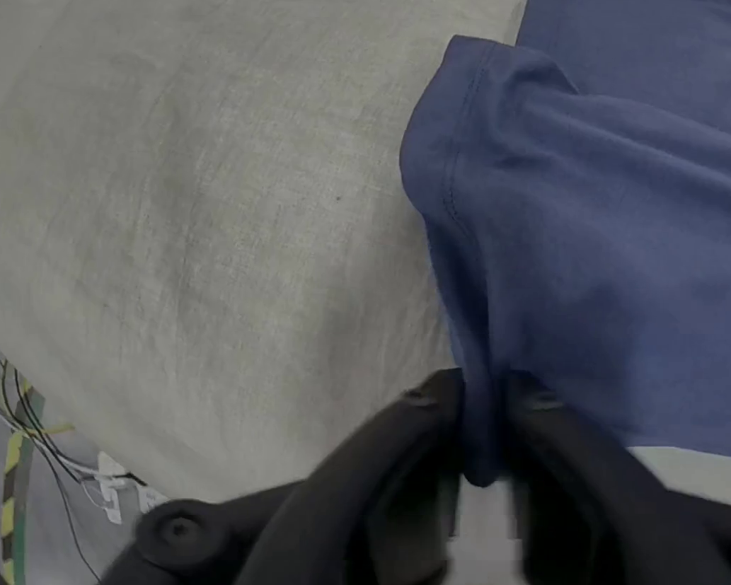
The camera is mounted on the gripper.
* **point 361,80 distance to camera:** 15.7cm
* **point 295,51 distance from viewpoint:** 16.6cm
* **point 528,11 depth (from camera):** 16.2cm
* **point 528,11 ↔ point 236,265 distance:** 18.9cm
* **range to point 279,55:** 16.6cm
